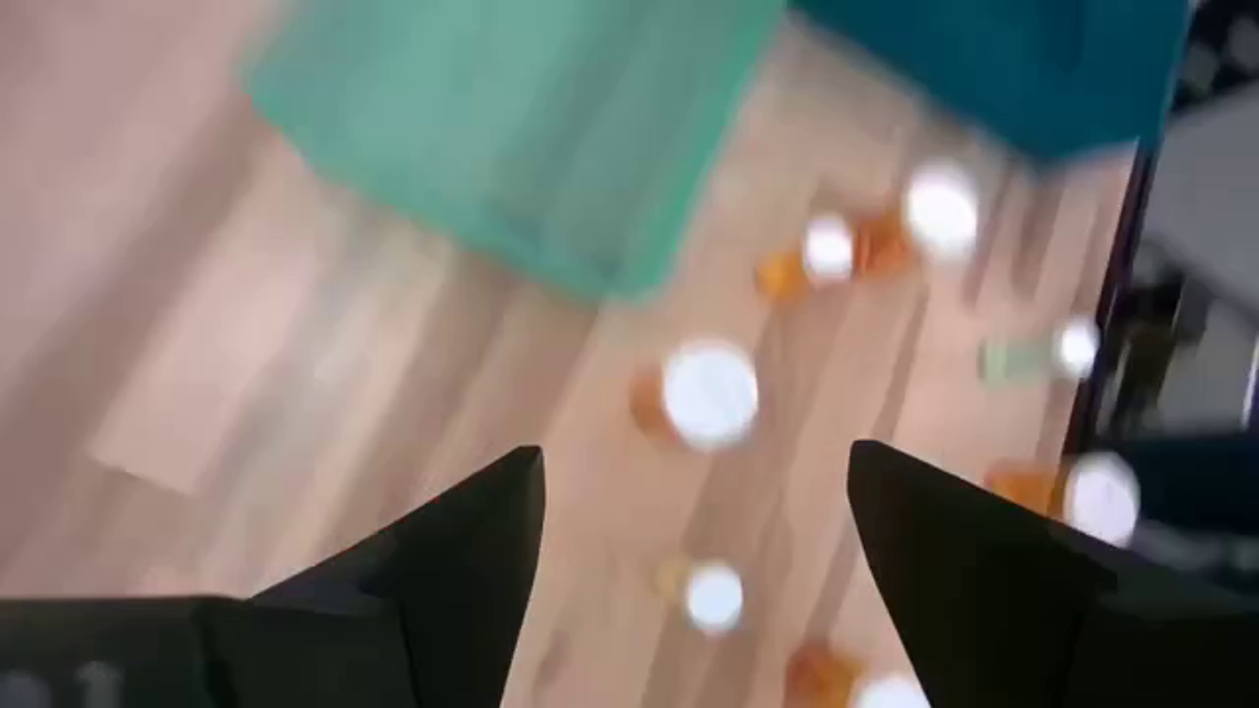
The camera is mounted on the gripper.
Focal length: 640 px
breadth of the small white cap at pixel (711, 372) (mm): 44
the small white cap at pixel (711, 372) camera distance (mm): 281
